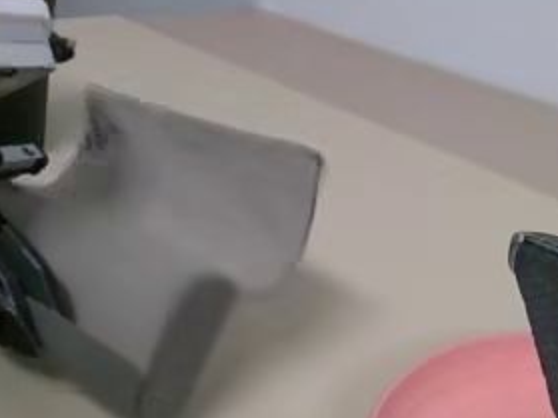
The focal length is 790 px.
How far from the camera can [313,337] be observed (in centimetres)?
34.4

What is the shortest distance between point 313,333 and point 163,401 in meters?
0.091

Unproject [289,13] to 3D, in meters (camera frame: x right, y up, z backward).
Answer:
(0.010, 0.227, -0.934)

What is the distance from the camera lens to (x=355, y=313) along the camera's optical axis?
367mm

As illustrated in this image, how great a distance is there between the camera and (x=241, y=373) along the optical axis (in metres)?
0.314

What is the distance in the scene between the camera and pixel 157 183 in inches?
13.03

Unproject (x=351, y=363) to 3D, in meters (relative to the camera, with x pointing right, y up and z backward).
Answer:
(0.029, -0.063, -0.331)

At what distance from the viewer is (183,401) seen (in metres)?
0.284

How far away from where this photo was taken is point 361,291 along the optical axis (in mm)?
386

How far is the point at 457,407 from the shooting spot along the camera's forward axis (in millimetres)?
302

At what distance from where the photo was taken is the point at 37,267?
31.2cm

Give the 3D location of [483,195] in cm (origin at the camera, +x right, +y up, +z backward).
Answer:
(12.6, 0.9, -51.9)

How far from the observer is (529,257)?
0.104 metres

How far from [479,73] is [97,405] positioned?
59.9 centimetres
